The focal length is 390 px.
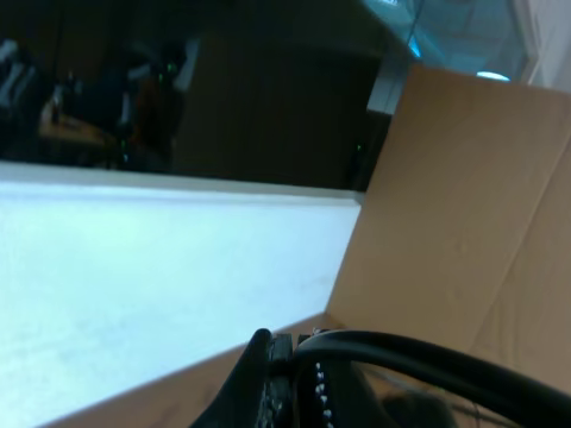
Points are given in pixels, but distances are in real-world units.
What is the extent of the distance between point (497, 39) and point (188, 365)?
1972mm

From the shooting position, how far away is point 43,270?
1.585ft

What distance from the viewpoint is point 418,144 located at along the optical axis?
1009mm

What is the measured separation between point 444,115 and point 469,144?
97 mm

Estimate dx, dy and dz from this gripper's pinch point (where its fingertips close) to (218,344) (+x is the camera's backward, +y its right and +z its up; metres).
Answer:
(-0.734, -0.145, -0.245)

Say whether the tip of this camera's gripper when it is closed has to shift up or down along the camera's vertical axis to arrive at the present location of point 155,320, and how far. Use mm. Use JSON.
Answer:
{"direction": "down", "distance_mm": 147}

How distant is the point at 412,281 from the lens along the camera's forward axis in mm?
1047

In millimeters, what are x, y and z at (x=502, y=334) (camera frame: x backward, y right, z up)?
(-921, 529, -294)

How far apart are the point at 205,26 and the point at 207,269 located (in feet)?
1.361

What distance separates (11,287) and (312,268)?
0.697 m

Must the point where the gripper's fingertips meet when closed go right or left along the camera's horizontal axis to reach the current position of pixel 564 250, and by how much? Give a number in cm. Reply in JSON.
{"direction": "right", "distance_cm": 62.0}

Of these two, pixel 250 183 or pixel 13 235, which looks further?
pixel 250 183

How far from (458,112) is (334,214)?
0.399 metres

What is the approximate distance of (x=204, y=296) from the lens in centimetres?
73.6

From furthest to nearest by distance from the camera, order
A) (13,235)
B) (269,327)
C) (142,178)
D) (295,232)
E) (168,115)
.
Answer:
(269,327), (295,232), (168,115), (142,178), (13,235)

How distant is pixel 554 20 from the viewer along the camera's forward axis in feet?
7.368

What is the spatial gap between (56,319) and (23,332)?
3.9cm

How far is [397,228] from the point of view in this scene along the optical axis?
106.2 cm

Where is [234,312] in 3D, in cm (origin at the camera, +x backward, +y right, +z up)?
(-83.1, -10.8, -21.0)

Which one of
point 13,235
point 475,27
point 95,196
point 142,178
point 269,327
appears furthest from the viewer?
point 475,27

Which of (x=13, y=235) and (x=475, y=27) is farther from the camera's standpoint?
(x=475, y=27)

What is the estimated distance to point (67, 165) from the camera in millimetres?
541

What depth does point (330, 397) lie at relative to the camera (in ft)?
0.210

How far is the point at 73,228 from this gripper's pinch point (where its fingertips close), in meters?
0.481

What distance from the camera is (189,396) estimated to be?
2.313 ft

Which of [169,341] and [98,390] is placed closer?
[98,390]

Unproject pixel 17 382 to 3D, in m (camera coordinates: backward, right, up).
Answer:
(-0.510, -0.351, -0.221)
